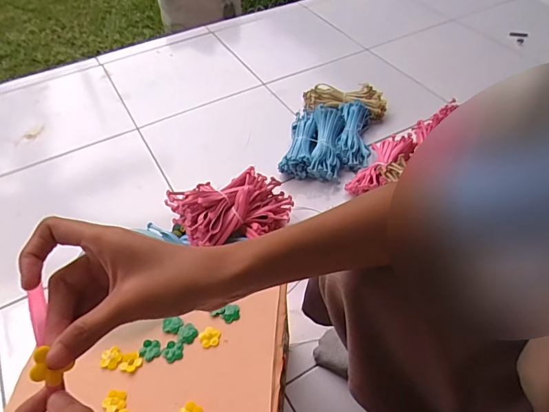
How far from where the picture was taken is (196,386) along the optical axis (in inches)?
17.48

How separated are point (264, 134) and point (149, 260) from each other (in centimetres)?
91.4

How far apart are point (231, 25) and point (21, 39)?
3.548 ft

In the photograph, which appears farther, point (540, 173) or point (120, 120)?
point (120, 120)

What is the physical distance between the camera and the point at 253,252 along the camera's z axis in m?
0.263

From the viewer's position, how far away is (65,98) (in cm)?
125.2

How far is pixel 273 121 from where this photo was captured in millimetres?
1129

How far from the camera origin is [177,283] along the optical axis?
0.244m

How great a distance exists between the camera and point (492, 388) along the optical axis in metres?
0.362

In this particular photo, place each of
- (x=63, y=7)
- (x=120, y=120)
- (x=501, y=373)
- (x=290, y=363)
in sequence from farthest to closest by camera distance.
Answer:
(x=63, y=7)
(x=120, y=120)
(x=290, y=363)
(x=501, y=373)

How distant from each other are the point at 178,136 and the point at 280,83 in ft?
1.139

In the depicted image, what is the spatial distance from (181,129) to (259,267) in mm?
896

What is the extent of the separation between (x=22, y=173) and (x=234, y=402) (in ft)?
2.831

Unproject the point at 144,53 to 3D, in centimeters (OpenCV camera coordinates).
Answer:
(-41.8, -49.2, 133.8)

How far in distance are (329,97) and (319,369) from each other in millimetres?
687

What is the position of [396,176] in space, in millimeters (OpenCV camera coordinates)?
(260, -62, 864)

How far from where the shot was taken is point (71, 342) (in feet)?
0.768

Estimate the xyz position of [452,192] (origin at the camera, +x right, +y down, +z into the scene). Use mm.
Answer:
(129, -10, 291)

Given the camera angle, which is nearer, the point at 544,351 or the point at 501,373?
the point at 544,351

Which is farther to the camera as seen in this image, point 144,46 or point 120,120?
point 144,46

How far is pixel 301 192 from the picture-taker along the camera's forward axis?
0.969 m

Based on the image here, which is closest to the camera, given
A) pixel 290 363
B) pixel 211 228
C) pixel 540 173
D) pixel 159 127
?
pixel 540 173

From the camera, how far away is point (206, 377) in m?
0.451
